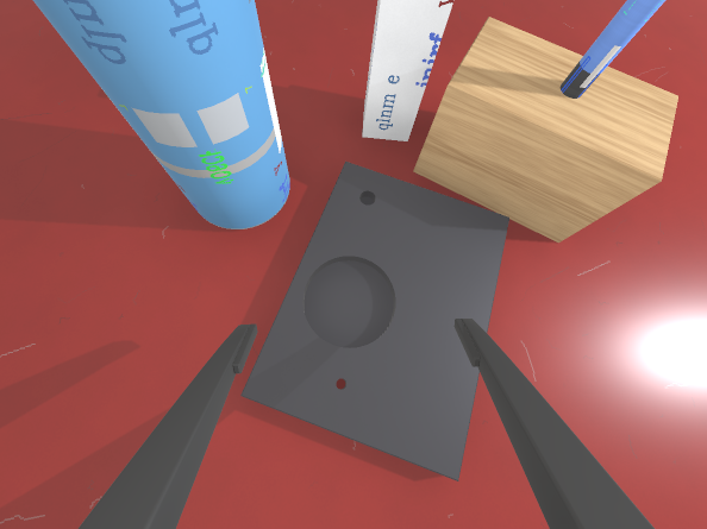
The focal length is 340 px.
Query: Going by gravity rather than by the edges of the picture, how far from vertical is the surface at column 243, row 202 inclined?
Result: 0 degrees.
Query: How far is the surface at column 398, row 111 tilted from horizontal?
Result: 90 degrees.
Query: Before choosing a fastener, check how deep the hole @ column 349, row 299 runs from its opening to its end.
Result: 0.7 cm.
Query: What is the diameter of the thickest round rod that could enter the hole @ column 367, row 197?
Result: 0.9 cm.
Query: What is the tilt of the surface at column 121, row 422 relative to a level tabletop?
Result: 0 degrees.
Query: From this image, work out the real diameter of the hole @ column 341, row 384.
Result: 0.5 cm.
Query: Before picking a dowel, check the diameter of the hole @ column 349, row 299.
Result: 4.4 cm.
